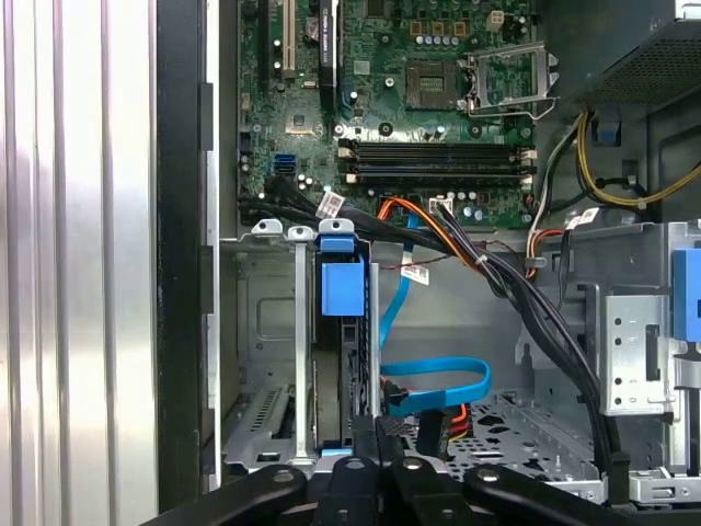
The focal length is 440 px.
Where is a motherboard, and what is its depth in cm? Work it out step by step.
Pixel: (358, 93)
Edge pixels: (240, 113), (528, 113)
Size in pixels = 528 - 240 = 288 px
Real size: about 23.1 cm
Distance from the camera = focal length * real size / size in pixels = 440 * 23.1 / 288 = 35.3 cm
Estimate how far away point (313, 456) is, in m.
0.219
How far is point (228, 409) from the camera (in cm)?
29.4
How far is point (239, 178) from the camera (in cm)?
35.0
